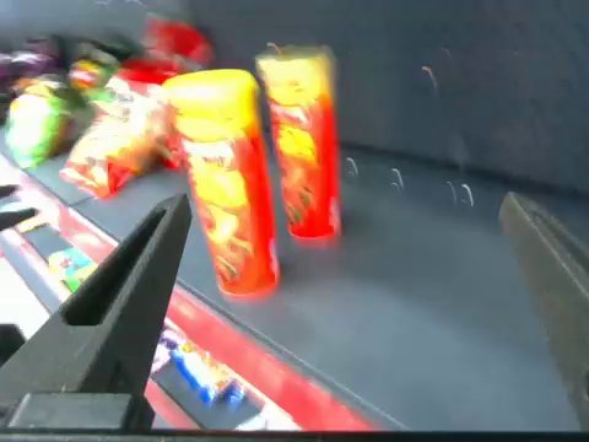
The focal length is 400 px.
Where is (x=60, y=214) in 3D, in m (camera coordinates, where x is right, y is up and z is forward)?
(-0.364, 0.011, 0.638)

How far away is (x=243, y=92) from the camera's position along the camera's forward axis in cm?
32.0

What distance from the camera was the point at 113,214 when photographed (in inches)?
23.81

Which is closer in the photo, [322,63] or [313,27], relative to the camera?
[322,63]

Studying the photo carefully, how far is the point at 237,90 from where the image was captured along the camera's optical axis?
1.038 feet

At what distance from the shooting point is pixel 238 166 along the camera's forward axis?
340 mm

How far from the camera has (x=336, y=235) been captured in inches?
19.06

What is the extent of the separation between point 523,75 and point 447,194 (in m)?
0.161

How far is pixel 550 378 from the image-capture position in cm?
29.9

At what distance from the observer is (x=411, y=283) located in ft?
1.318

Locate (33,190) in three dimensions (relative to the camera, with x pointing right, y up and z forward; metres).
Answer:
(-0.457, 0.053, 0.719)

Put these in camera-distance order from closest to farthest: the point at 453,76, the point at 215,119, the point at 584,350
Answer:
the point at 584,350, the point at 215,119, the point at 453,76

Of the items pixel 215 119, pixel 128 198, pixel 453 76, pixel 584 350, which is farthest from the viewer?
pixel 128 198

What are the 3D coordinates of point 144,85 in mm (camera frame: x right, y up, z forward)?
(-251, 228, 680)

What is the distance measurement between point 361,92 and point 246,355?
0.371m

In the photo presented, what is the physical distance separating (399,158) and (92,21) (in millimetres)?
766

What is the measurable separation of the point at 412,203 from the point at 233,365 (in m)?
0.305

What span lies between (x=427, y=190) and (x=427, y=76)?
14.3cm

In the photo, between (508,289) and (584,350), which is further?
(508,289)

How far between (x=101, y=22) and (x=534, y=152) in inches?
34.76

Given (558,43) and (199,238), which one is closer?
(558,43)

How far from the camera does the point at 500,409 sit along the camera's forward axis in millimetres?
284

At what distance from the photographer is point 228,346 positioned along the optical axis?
0.377 metres
